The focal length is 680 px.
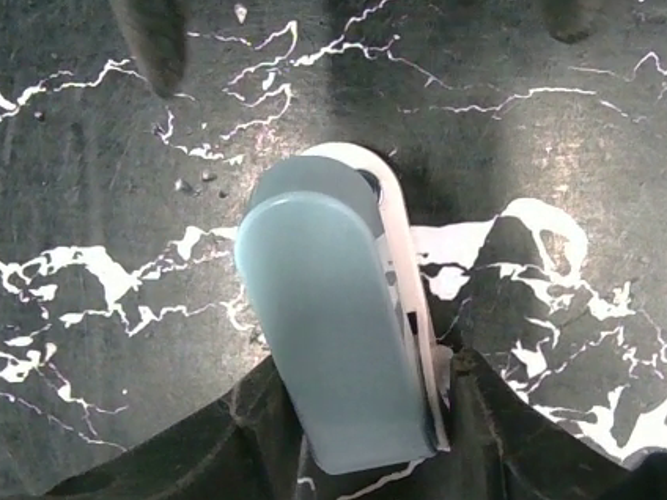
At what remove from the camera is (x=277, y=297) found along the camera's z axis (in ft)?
0.35

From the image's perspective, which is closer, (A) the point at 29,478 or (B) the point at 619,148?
(B) the point at 619,148

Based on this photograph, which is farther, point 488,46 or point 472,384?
point 488,46

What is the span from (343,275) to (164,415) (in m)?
0.08

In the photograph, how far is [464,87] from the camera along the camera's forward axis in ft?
0.48

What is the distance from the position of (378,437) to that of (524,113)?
7.4 cm

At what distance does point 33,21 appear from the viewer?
6.37 inches

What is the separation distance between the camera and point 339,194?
102 mm

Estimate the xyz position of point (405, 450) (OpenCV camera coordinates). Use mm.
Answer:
(14, 38, 126)

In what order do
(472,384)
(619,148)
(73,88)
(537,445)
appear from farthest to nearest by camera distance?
(73,88) > (619,148) > (472,384) > (537,445)

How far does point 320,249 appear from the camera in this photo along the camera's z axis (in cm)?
10.4

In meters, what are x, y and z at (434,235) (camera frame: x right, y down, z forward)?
(0.023, -0.003, 0.149)

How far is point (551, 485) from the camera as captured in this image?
0.07m

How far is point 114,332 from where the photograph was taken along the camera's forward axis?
166 millimetres

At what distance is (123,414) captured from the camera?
0.17 metres

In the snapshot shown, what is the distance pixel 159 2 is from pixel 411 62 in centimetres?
7.9

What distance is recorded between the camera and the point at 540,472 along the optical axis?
0.07 m

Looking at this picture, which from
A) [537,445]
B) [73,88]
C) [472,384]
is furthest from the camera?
[73,88]

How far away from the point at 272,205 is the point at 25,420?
0.11 meters

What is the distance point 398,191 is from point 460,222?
1.5 centimetres

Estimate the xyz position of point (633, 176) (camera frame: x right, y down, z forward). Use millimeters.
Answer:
(64, -16, 140)

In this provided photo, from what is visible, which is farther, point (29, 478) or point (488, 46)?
point (29, 478)

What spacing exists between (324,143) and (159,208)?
1.60 inches
